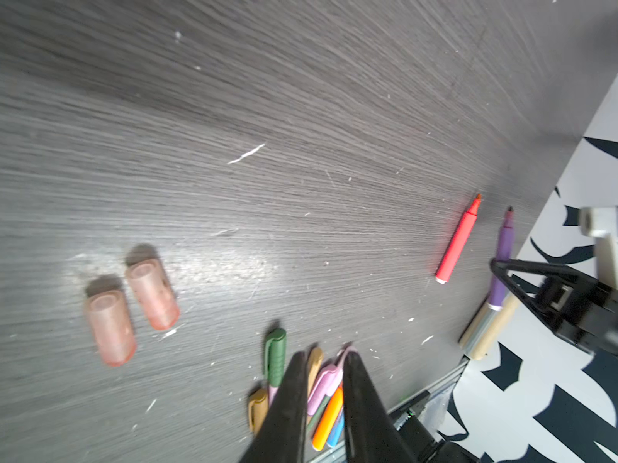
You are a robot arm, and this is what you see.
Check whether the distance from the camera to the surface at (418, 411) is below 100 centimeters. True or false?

true

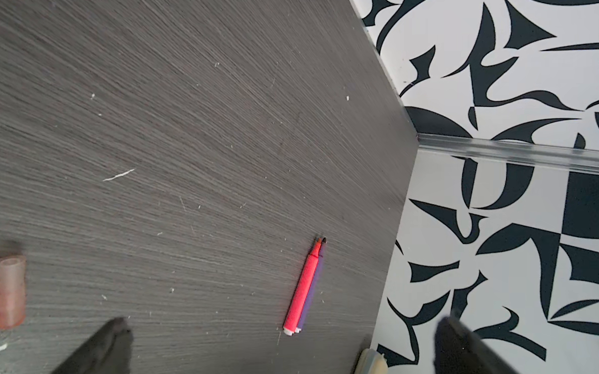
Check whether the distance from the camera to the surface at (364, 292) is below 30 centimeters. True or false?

false

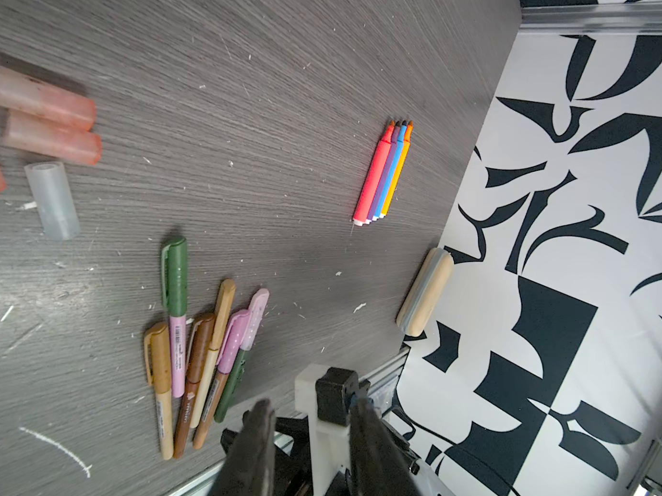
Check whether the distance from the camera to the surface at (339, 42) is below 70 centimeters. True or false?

true

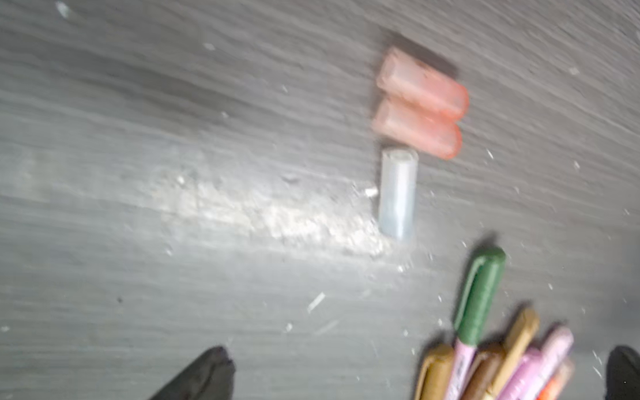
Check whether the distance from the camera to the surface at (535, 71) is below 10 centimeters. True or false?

false

